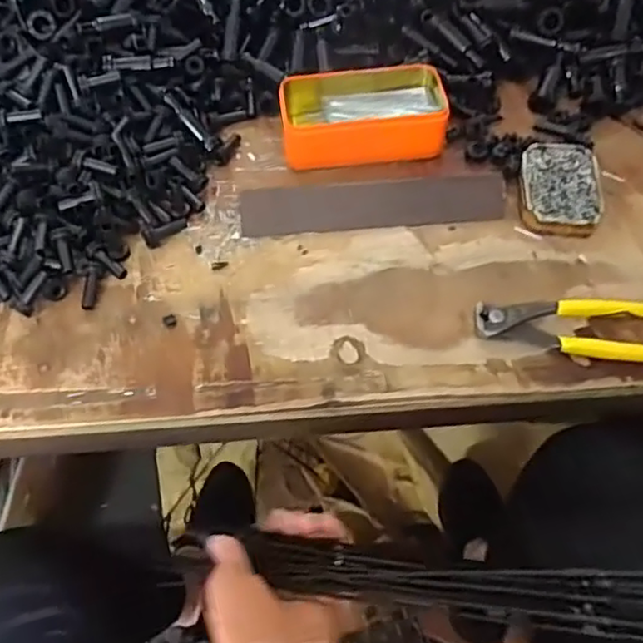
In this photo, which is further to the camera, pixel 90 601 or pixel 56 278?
pixel 90 601

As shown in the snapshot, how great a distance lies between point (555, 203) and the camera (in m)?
0.545

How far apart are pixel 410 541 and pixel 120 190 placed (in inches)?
27.63

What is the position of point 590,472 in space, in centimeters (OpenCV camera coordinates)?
(20.1, 11.2, 52.0)

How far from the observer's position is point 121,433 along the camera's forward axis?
1.542 ft

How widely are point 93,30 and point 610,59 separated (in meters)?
0.485

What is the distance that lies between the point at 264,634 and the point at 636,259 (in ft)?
1.274

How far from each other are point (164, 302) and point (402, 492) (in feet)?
2.253

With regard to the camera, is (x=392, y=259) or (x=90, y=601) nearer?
(x=392, y=259)

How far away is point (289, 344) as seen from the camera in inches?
19.37

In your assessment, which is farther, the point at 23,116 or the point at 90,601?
the point at 90,601

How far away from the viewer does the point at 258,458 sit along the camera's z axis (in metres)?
1.156

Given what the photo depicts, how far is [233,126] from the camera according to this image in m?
0.607

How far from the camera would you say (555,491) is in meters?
0.550

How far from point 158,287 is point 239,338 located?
0.084m

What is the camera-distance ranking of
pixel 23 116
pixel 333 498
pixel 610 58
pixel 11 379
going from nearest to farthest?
pixel 11 379 < pixel 23 116 < pixel 610 58 < pixel 333 498

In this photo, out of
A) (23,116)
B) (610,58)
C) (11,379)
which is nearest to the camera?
(11,379)

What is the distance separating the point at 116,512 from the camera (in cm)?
115.5

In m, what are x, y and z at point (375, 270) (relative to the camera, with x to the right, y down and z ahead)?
(0.042, -0.042, 0.530)

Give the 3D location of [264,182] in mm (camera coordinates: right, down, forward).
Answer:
(-51, -124, 572)

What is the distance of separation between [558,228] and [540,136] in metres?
0.107

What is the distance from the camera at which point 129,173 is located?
1.787 feet

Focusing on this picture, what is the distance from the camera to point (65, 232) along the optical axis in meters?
0.512
